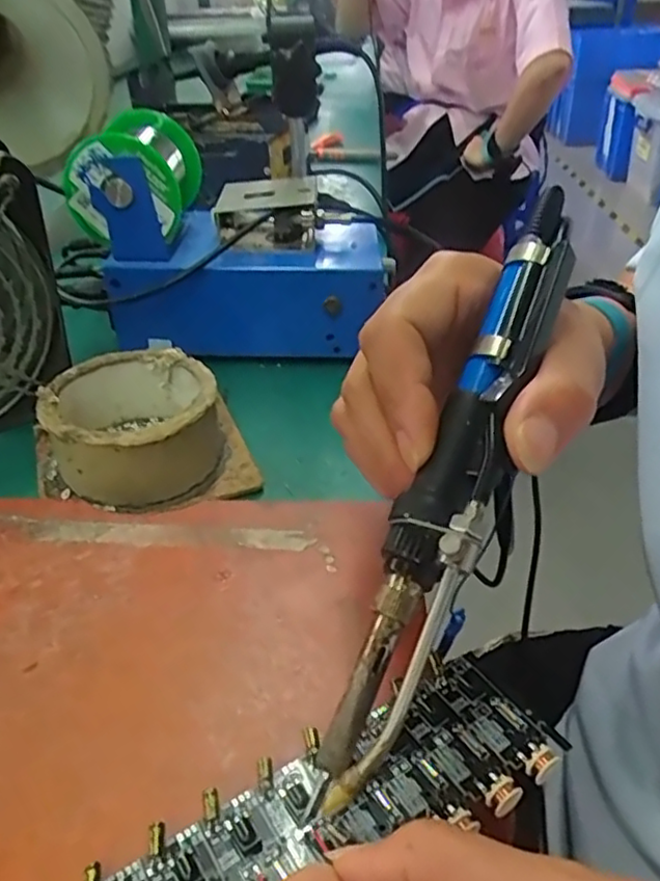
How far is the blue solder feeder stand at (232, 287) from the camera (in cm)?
45.5
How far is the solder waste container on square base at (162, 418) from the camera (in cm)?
34.8
